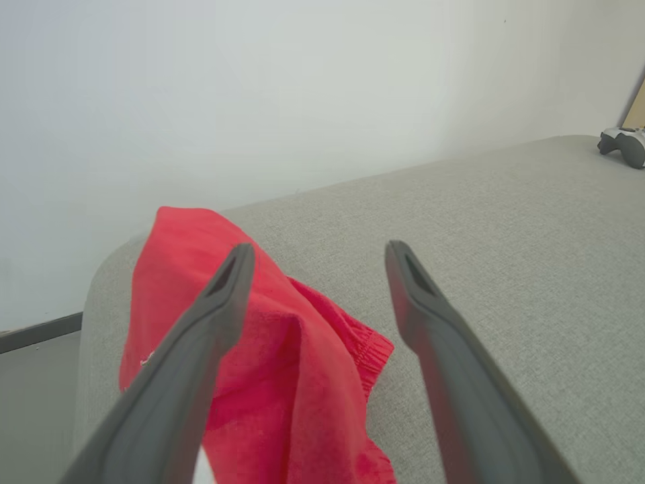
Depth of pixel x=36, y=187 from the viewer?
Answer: 52.7 cm
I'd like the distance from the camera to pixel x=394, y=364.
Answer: 25.3 cm
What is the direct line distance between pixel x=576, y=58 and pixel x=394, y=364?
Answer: 111.1 cm
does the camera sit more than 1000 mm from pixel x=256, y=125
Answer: No
